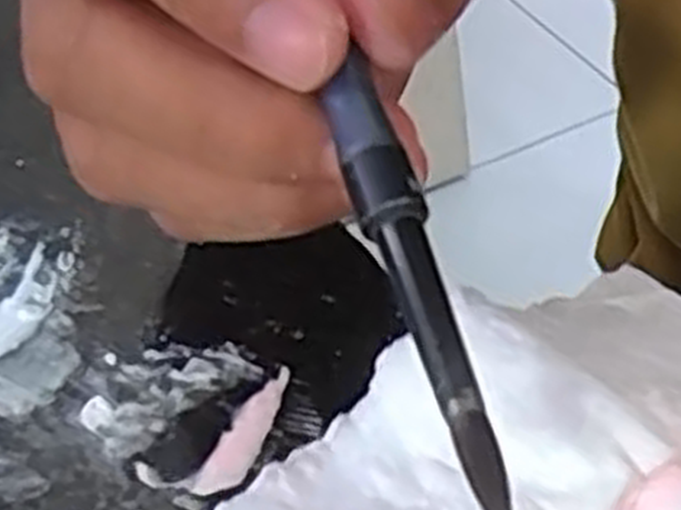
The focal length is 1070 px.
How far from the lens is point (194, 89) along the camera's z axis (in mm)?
144

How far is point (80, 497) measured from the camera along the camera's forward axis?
18.1 cm

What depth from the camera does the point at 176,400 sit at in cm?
19.3

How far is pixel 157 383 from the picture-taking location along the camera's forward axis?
19.6cm

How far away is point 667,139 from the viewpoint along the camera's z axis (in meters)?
0.285

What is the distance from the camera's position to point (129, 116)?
147 millimetres

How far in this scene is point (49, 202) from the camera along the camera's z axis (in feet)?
0.785
